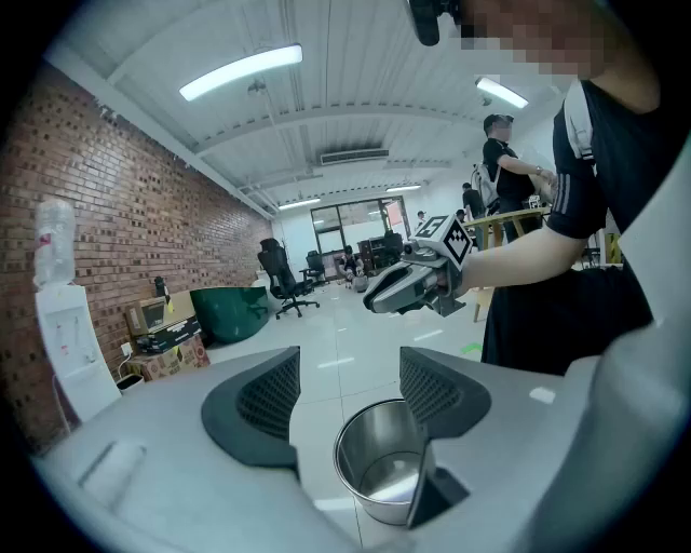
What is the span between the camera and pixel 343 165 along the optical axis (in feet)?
9.95

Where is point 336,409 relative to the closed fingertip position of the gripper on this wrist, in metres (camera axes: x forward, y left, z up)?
(0.504, 0.061, -0.592)

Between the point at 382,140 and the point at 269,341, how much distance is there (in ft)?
12.70

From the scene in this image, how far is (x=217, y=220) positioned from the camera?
221.5cm

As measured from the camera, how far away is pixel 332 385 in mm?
792

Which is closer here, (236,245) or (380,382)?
(380,382)

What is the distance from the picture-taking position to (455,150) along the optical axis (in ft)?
10.24

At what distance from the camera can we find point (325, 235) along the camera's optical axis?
16.015ft

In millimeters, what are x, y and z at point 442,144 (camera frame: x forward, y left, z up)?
(2876, -2173, 2917)

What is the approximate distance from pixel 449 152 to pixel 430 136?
1.13 meters

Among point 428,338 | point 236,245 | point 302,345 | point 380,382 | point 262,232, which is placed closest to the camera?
point 380,382

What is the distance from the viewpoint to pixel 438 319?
4.139 feet

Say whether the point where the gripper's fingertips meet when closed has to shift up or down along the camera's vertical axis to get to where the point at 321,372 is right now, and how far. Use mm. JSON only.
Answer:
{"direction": "down", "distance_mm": 590}

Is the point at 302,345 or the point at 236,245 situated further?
the point at 236,245

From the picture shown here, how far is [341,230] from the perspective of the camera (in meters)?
4.88

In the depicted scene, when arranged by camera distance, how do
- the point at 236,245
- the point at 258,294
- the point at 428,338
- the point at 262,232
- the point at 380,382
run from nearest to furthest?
the point at 380,382, the point at 428,338, the point at 258,294, the point at 236,245, the point at 262,232

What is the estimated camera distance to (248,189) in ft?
10.25

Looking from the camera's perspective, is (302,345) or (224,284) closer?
(302,345)

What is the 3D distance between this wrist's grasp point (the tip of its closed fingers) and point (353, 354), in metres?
1.09

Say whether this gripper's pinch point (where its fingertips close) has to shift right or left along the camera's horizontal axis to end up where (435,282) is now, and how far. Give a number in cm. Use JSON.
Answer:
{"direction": "right", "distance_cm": 12.4}

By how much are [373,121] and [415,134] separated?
103.4 cm

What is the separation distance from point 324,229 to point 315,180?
1529 mm

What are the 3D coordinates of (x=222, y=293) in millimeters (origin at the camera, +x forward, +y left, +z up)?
(1411, 1272, -234)

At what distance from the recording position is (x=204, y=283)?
1.76 meters

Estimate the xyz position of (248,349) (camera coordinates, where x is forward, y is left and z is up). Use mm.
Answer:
(1362, 972, -779)

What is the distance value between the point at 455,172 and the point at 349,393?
5587 mm

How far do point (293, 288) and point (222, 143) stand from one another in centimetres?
249.0
